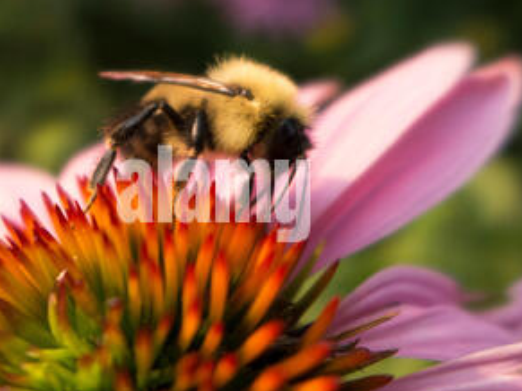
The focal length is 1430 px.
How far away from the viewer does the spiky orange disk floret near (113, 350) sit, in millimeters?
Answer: 94 mm
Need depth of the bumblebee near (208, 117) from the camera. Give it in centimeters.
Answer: 10.1 cm
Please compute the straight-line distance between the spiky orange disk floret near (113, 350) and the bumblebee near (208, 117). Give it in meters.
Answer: 0.018 m
